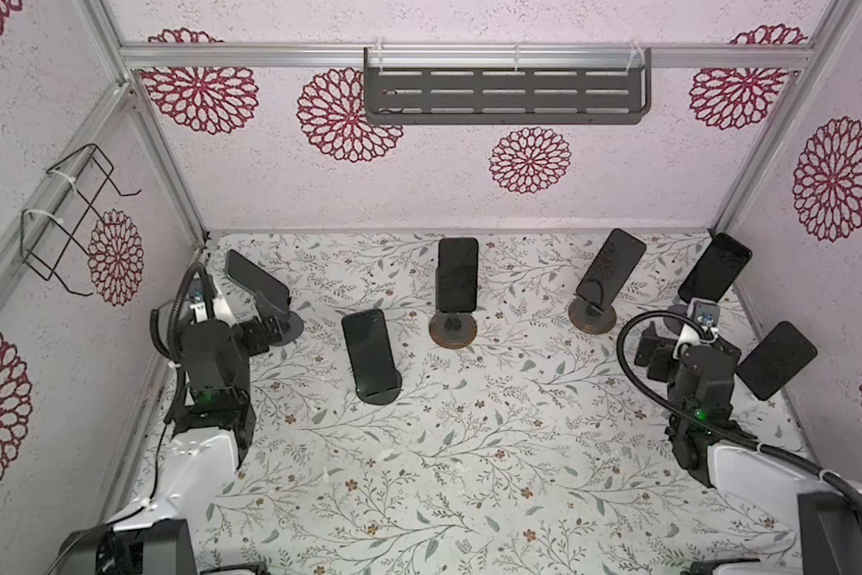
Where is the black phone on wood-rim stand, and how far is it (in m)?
(606, 277), 1.023 m
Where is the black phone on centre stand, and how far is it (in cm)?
(456, 283), 99.8 cm
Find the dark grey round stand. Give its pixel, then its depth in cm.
(381, 388), 93.3 cm
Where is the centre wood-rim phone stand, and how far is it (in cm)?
(450, 331), 106.3 cm
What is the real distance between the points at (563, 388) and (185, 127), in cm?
87.1
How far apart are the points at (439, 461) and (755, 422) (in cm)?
55.0
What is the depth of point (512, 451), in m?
0.918
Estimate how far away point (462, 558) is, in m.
0.811
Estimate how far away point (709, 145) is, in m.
1.126
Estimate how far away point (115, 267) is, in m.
0.972
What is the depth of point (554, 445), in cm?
92.6
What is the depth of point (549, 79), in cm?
95.0
